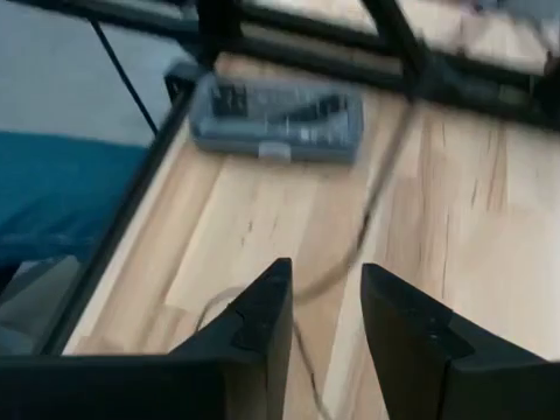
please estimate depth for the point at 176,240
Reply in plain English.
From the viewpoint of this photo, the point at 176,240 is 31.0 centimetres away.

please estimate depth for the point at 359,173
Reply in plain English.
From the viewpoint of this photo, the point at 359,173 is 34.9 centimetres away.

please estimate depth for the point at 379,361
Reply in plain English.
From the viewpoint of this photo, the point at 379,361 is 8.7 centimetres away.

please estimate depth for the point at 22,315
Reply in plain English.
From the viewpoint of this photo, the point at 22,315 is 92.9 centimetres away.

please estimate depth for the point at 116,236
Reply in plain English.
From the viewpoint of this photo, the point at 116,236 is 31.1 centimetres away.

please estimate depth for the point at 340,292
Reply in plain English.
From the viewpoint of this photo, the point at 340,292 is 29.6 centimetres away.

